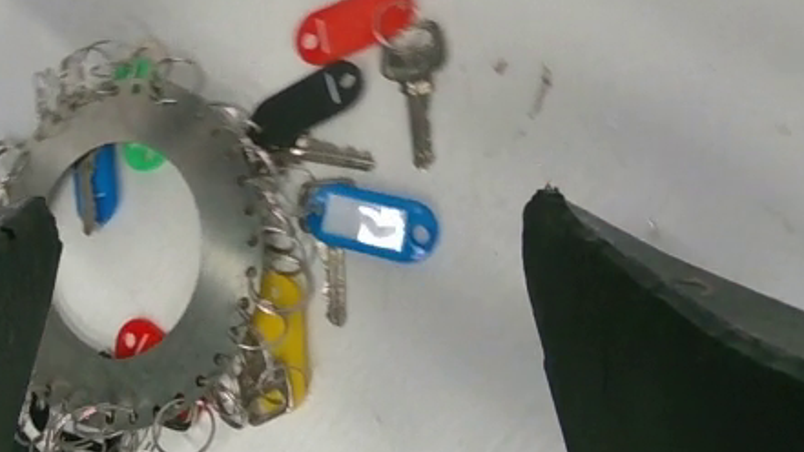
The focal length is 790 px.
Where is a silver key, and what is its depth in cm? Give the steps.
Location: (414, 57)
Endpoints: (413, 22), (413, 164)
Size in the image = 164 - 22 = 142 px
Physical size: about 5.1 cm
Depth = focal length * physical size / size in the image = 790 * 5.1 / 142 = 28.4 cm
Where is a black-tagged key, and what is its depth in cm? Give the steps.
Location: (323, 93)
Endpoints: (252, 139), (358, 69)
Size in the image = sqrt((358 - 252)^2 + (139 - 69)^2) = 127 px
Physical size: about 4.9 cm
Depth = focal length * physical size / size in the image = 790 * 4.9 / 127 = 30.5 cm
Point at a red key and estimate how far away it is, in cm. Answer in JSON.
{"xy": [371, 15], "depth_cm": 29.1}
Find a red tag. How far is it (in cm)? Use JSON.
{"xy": [141, 334], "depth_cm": 31.4}
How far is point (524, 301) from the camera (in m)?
0.252
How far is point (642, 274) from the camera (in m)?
0.100
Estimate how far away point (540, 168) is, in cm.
25.8
